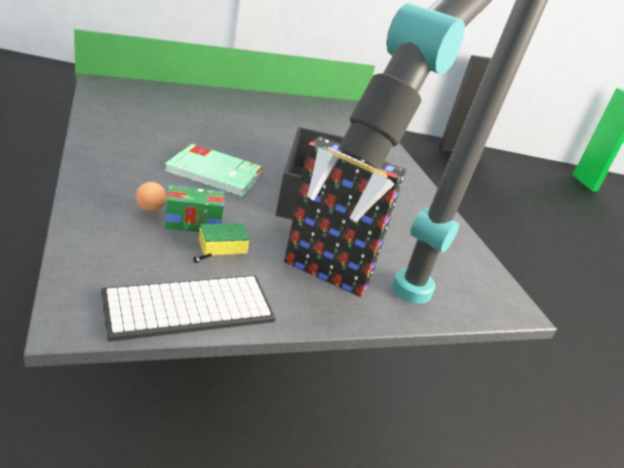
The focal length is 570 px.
Which of pixel (374, 161) and the ball at pixel (151, 196) is the camera farther from?
a. the ball at pixel (151, 196)
b. pixel (374, 161)

a

The keyboard at pixel (183, 307) further away than pixel (295, 188)?
a. No
b. Yes

a

How far from the camera would you say the box at pixel (193, 208) is?
a. 2.3 m
b. 1.2 m

b

Can you tell how far pixel (223, 172) is from the camera?
a. 1.5 m
b. 1.0 m

a

Next, the distance between the ball at pixel (151, 196) and the book at pixel (214, 169).
a. 0.3 m
b. 0.1 m

a

closer one? the book at pixel (214, 169) / pixel (149, 189)
a. pixel (149, 189)
b. the book at pixel (214, 169)

a

